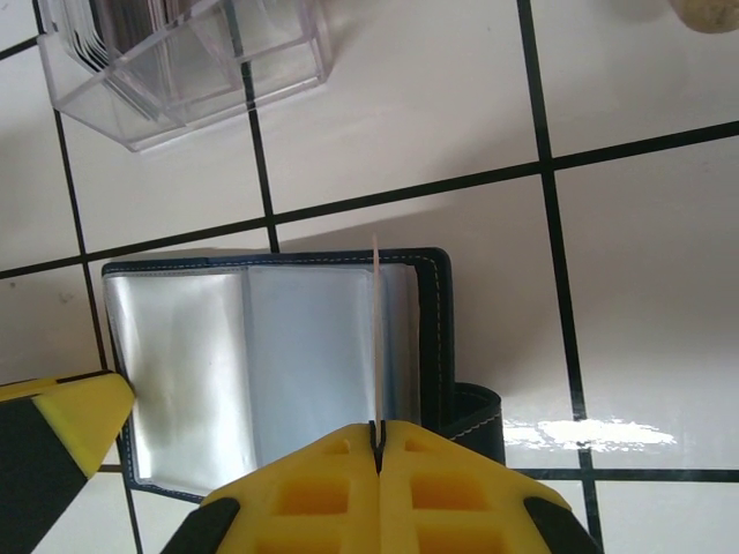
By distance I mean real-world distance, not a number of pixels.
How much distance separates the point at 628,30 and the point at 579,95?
0.069 ft

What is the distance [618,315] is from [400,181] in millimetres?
82

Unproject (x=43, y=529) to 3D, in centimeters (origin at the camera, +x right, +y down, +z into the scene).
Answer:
(-10.9, 8.3, 15.1)

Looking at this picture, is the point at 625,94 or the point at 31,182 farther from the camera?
the point at 31,182

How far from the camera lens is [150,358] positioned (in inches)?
7.35

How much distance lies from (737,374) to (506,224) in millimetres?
79

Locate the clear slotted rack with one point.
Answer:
(185,57)

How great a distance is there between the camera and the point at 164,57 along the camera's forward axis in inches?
4.98

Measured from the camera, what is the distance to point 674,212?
132 millimetres

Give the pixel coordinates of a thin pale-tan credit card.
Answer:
[375, 335]

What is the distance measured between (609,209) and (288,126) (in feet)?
0.37

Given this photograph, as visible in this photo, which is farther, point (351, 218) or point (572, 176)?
point (351, 218)

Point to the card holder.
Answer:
(434, 335)

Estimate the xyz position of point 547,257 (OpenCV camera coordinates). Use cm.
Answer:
(5.7, -0.8, 14.4)

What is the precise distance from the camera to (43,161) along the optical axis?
210 millimetres

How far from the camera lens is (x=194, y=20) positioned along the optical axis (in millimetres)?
115

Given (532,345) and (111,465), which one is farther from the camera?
(111,465)

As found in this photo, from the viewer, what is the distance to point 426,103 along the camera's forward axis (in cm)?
15.1

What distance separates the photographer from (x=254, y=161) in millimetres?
174

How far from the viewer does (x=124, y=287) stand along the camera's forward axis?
18.6 centimetres
